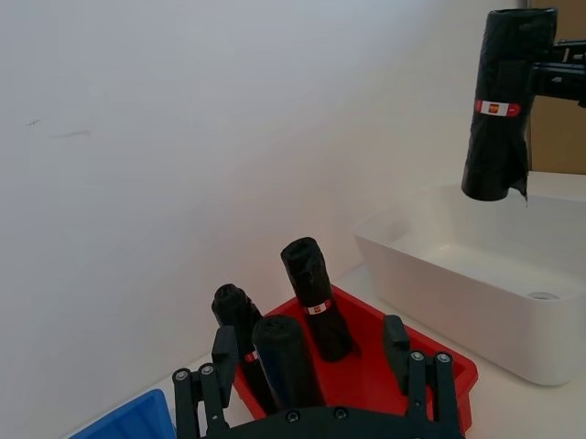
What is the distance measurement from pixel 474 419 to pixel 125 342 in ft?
1.382

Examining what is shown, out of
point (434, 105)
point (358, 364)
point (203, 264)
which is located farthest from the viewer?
point (434, 105)

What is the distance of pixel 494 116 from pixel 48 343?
542 mm

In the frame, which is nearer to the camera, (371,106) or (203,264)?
(203,264)

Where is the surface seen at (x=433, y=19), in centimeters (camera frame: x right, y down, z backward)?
(24.5, -34.5, -63.2)

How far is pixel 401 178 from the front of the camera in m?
0.664

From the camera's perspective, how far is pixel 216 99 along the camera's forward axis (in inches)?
19.05

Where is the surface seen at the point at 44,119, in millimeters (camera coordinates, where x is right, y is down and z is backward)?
(-279, -107, -398)

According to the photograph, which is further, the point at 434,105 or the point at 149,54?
the point at 434,105

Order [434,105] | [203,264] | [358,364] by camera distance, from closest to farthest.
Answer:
[358,364]
[203,264]
[434,105]

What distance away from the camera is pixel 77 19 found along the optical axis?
0.398 meters

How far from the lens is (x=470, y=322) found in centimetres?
37.9

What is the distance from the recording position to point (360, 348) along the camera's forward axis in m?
0.448

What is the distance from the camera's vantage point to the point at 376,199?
0.646 meters

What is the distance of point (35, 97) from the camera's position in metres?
0.391

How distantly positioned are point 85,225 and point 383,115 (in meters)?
0.481

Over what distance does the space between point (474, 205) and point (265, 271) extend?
33.4 centimetres

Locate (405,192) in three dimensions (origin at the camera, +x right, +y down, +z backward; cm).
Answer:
(20.6, -4.2, -67.5)

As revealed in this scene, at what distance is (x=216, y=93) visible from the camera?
483 millimetres

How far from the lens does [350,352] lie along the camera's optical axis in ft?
1.460

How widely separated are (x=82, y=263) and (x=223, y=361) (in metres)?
0.360

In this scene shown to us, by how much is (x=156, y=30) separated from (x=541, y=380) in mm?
564

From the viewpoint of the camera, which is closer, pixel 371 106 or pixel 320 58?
pixel 320 58
